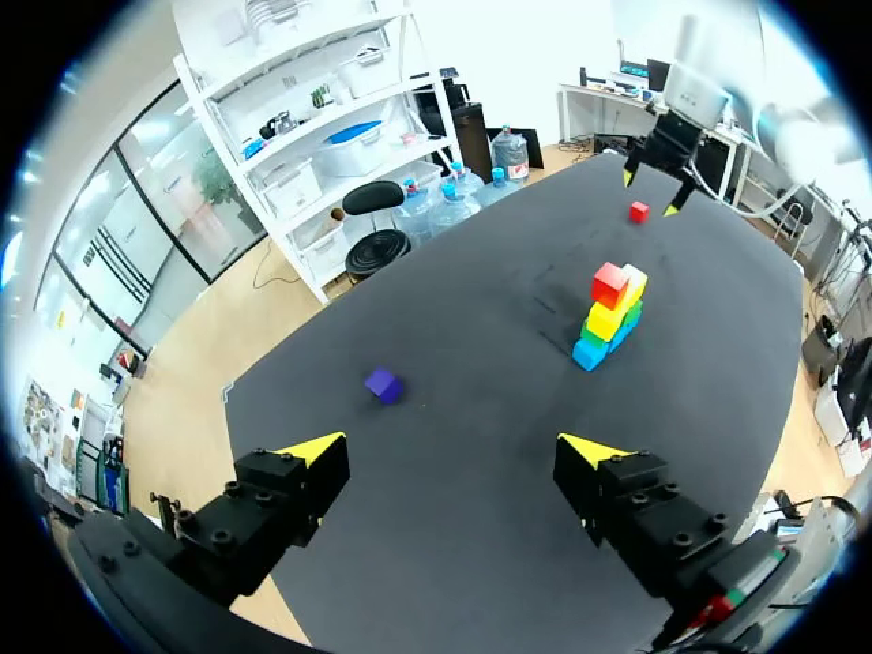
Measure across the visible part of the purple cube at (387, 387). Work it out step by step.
Actual size: about 4.5 cm
Endpoints: (372, 374), (400, 398)
Apparent size = sqrt((400 - 372)^2 + (398 - 374)^2) = 37 px
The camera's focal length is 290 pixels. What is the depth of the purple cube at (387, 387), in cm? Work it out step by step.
Depth = focal length * actual size / apparent size = 290 * 4.5 / 37 = 35.3 cm
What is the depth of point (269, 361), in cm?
43.3
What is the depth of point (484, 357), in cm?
35.7
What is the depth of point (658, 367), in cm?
29.1
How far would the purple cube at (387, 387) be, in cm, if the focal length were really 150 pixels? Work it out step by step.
Depth = focal length * actual size / apparent size = 150 * 4.5 / 37 = 18.2 cm
